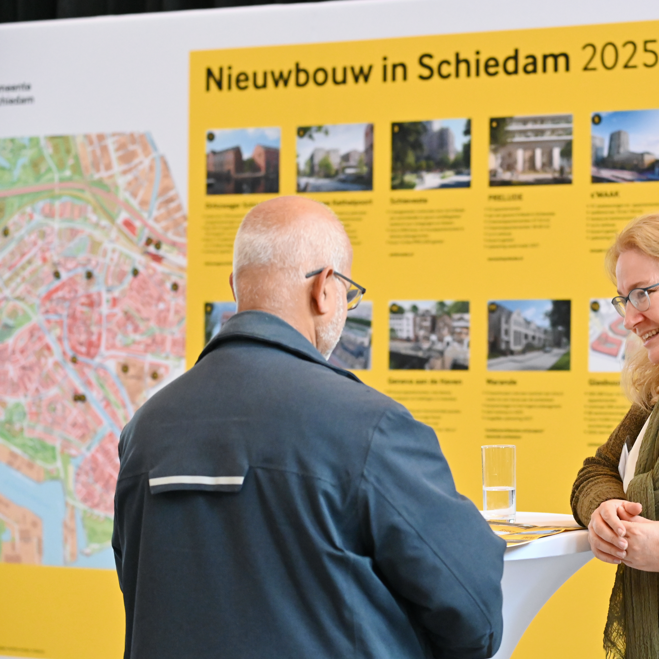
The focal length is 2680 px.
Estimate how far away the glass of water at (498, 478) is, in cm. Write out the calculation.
Endpoints: (498, 445), (498, 519)
True size ≈ 12.5 cm
Apparent size = 519 - 445 = 74 px
Distance from the camera = focal length · true size / apparent size = 2680 · 12.5 / 74 = 452.7 cm
